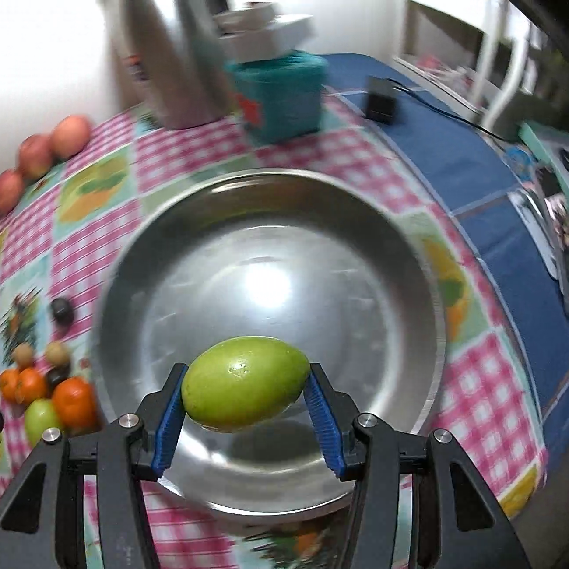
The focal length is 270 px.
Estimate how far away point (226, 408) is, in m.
0.09
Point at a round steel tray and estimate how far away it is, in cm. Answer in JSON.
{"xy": [286, 255], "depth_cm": 19.6}
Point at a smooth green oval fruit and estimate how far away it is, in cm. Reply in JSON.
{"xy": [244, 380], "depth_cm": 9.3}
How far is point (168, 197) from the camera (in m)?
0.24
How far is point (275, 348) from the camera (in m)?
0.10
